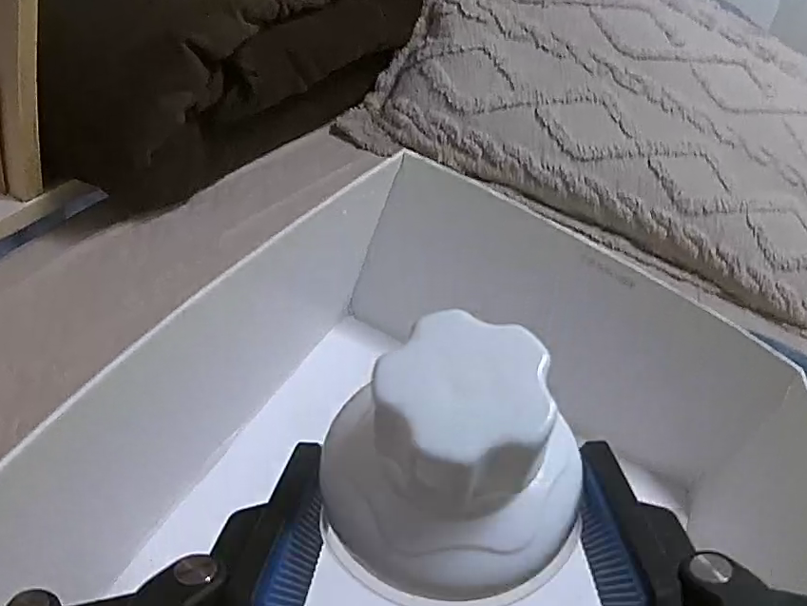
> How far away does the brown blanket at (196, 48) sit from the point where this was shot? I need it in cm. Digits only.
34.1
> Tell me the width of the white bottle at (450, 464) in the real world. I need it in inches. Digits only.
1.9
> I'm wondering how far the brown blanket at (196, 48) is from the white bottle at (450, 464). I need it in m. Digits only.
0.367
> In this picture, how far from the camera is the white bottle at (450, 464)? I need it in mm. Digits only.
80
